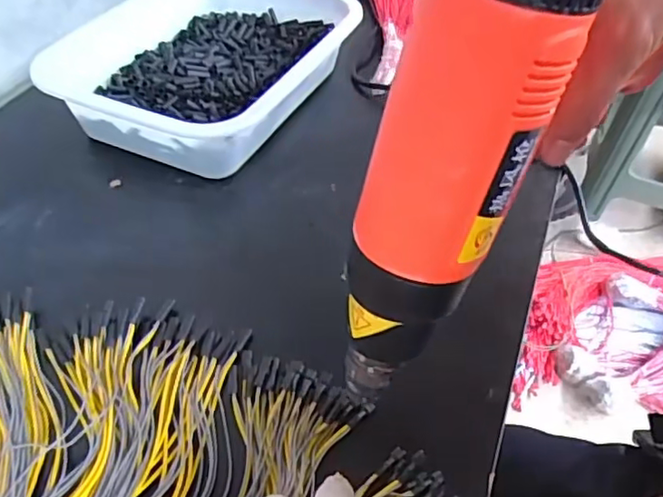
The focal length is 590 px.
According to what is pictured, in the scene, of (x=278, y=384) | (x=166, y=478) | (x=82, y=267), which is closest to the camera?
(x=166, y=478)

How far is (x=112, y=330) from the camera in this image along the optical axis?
0.445m

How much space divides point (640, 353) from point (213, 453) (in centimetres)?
111.1

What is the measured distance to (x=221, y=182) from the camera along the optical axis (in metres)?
0.589

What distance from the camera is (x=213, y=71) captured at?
68.0 cm

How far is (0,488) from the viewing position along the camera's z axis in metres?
0.353

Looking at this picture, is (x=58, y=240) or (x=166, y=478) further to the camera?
(x=58, y=240)

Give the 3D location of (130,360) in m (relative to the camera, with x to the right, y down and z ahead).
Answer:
(-0.147, 0.082, 0.430)

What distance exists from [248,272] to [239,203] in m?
0.082

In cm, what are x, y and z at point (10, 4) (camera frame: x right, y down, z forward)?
(-38.1, -28.7, 73.0)

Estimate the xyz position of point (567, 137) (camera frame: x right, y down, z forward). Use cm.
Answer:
(11.3, -5.3, 28.7)

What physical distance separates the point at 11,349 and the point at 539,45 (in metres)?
0.407

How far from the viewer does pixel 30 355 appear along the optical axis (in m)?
0.437

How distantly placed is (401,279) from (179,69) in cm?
47.2

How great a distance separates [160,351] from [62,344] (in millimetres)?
73

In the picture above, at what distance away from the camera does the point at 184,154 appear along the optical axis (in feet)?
1.873

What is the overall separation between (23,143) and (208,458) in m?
0.431

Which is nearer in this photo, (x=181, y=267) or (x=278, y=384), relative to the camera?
(x=278, y=384)

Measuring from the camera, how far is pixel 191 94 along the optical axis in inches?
25.77

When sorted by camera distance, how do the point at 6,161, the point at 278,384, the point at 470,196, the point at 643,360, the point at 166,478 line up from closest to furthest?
the point at 470,196
the point at 166,478
the point at 278,384
the point at 6,161
the point at 643,360

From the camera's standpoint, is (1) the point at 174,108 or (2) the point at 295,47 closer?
(1) the point at 174,108

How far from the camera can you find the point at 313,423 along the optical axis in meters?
0.401

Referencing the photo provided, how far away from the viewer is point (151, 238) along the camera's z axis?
0.531 meters
